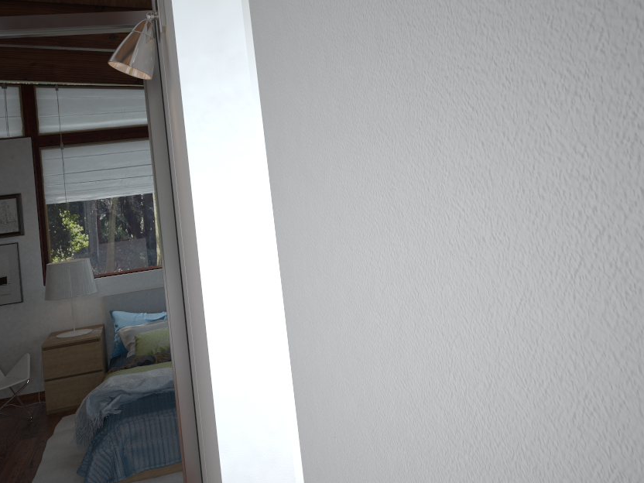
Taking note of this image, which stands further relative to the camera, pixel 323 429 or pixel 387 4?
pixel 323 429

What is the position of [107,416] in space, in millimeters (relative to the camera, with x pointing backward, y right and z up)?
(-4187, -1251, -1003)

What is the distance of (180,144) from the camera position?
1.66 m

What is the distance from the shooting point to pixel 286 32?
0.47m

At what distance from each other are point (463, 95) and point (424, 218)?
2.6 inches

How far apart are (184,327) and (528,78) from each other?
2.15 m

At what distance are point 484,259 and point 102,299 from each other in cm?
614

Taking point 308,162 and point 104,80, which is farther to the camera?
point 104,80

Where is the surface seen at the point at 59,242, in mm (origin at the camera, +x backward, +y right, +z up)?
(-6063, -2309, -2)

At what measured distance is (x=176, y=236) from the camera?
7.34 ft

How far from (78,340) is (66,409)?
519mm

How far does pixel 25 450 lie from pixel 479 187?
4998 mm

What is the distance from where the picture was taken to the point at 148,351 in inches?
209

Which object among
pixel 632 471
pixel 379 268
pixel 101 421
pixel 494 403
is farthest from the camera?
pixel 101 421

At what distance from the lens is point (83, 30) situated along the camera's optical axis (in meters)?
2.16

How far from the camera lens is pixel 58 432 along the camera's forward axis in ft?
16.1

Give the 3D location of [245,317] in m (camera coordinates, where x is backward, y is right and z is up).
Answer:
(-1.52, -0.17, -0.16)

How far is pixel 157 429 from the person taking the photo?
3.90 m

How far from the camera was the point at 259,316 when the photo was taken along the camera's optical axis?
1.53 m

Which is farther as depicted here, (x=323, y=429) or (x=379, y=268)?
(x=323, y=429)

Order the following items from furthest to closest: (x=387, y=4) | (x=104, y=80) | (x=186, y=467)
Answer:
(x=104, y=80) > (x=186, y=467) > (x=387, y=4)

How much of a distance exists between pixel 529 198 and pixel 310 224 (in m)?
0.28

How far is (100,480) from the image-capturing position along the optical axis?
377 centimetres
